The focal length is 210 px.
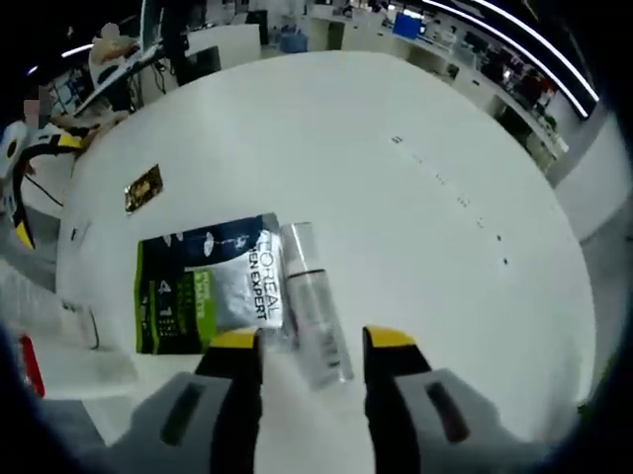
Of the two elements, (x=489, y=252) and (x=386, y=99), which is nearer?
(x=489, y=252)

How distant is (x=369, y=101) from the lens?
0.307 meters

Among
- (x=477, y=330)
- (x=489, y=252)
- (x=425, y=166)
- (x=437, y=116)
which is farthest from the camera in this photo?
(x=437, y=116)

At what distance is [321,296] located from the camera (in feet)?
0.432

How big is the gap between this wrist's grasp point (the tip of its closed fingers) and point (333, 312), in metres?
0.005

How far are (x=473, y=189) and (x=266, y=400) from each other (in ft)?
1.132

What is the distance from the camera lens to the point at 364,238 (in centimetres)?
18.3

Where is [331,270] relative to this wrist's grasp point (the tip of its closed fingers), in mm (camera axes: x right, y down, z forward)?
(3, -27, 40)

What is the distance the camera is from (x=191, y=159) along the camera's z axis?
220 mm

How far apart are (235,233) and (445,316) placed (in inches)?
8.07

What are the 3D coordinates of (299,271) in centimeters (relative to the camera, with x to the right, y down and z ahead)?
(-1.0, 2.4, 13.8)

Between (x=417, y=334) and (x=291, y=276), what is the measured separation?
11.8 centimetres

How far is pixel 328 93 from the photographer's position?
12.21 inches

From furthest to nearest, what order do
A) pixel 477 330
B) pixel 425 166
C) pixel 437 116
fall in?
pixel 437 116 → pixel 425 166 → pixel 477 330

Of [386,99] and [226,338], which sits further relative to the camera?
[386,99]

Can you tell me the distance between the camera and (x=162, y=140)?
0.241 meters

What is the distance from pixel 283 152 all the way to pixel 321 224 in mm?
105

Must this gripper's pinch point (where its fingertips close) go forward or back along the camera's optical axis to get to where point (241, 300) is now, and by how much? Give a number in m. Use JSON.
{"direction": "forward", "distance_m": 0.021}

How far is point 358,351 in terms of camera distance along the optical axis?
139 mm

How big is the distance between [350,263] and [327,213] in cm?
5.1

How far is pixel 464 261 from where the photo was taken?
0.178m

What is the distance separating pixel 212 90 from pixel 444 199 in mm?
467

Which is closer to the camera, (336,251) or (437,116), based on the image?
(336,251)

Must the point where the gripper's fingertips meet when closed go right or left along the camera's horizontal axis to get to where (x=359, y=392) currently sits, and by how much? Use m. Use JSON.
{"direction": "right", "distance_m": 0.024}

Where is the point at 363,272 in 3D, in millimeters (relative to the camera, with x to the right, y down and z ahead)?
(41, 31, 169)

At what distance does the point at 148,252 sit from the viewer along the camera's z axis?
16.0 centimetres

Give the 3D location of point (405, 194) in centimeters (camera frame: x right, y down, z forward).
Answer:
(10.0, -4.5, 21.0)
